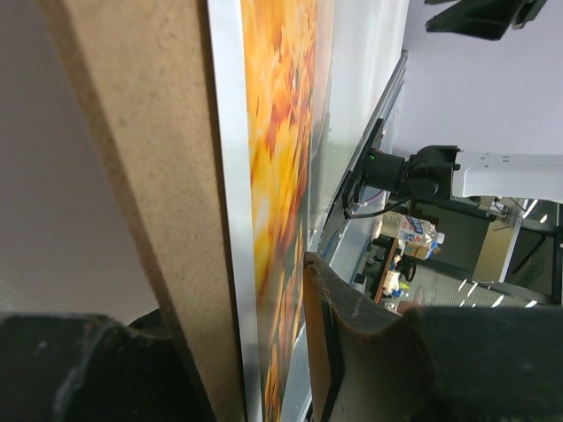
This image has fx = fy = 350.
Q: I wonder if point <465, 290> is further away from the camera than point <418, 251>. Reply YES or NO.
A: YES
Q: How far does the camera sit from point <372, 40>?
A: 44 cm
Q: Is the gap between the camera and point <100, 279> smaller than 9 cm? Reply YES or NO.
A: NO
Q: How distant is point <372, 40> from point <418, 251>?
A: 279 cm
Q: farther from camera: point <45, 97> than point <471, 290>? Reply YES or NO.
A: NO
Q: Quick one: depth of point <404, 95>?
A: 82 cm
